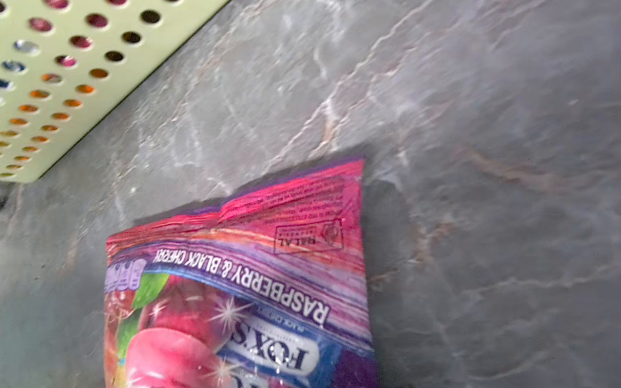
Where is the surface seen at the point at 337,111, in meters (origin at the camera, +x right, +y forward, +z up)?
(0.008, 0.122, 0.026)

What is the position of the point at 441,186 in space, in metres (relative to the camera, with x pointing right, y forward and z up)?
(0.036, 0.101, 0.002)

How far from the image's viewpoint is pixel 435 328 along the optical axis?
0.096 m

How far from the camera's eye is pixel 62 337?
0.679 ft

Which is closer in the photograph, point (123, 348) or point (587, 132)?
point (587, 132)

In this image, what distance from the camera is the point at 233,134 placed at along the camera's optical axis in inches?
5.78

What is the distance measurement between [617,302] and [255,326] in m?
0.085

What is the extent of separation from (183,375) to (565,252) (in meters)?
0.105

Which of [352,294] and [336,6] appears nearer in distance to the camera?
[352,294]

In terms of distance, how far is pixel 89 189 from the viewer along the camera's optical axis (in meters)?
0.210

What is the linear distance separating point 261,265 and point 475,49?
0.269ft

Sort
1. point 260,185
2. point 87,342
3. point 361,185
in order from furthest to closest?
1. point 87,342
2. point 260,185
3. point 361,185

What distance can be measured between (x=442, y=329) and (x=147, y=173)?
0.508 feet

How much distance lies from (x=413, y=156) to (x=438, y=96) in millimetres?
17

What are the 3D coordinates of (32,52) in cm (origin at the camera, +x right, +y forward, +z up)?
(-12.7, 15.0, 6.0)

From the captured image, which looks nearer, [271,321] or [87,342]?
[271,321]

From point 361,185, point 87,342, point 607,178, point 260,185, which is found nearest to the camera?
point 607,178

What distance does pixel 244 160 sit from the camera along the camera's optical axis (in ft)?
0.464

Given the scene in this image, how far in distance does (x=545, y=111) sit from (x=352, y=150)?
50mm

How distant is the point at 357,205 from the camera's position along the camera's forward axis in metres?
0.106

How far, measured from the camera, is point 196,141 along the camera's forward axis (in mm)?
159

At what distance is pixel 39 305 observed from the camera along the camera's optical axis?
0.230m

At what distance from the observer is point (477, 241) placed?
95 mm
